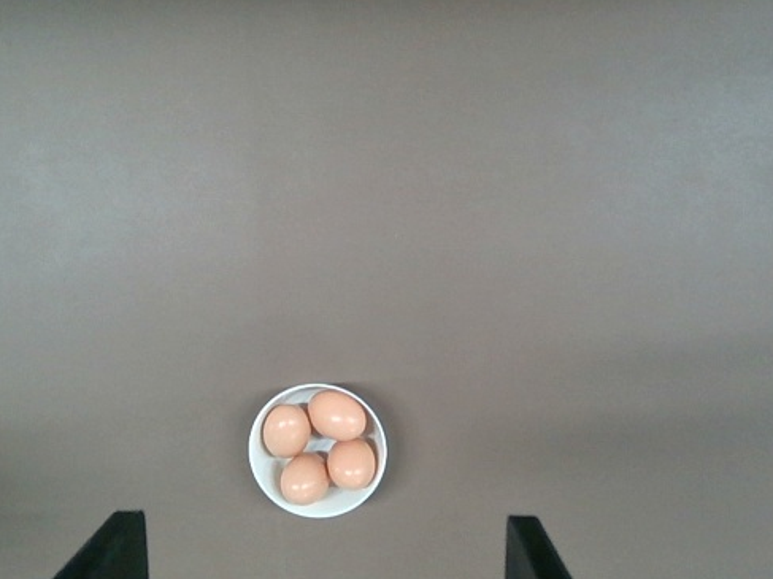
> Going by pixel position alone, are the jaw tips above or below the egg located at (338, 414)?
The jaw tips appear below the egg located at (338, 414) in the image.
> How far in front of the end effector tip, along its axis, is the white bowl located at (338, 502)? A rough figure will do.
36 centimeters ahead.
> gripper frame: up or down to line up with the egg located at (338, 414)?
Go down.
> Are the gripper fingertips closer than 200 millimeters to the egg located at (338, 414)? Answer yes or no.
No
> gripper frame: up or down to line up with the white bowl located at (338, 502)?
Shift down.
